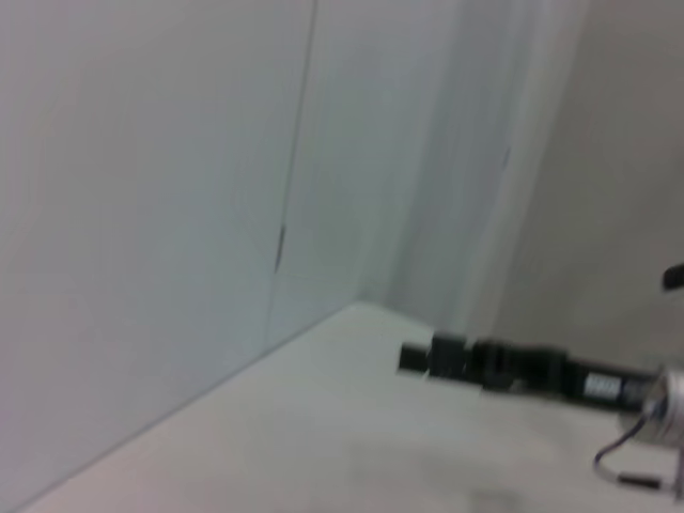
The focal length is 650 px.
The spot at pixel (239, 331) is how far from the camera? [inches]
24.9 in.

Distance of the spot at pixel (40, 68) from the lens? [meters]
0.354 m.

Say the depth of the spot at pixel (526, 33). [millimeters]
1087 mm.

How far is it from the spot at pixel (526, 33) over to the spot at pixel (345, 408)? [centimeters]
75.3 cm.

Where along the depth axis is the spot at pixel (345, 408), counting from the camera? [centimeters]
63.8 cm.

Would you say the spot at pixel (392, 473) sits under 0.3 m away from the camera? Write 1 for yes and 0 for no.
0

